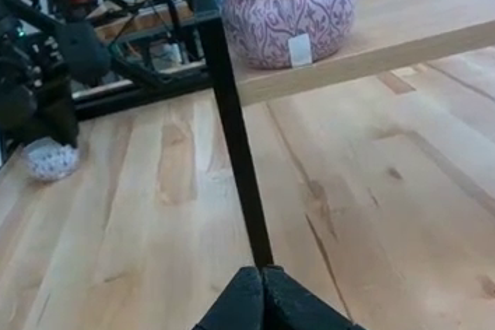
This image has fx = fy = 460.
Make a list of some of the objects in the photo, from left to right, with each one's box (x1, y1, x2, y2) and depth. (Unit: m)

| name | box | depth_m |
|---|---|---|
| white patterned cup | [21, 137, 78, 182] | 0.540 |
| wooden shelf | [95, 1, 193, 42] | 1.550 |

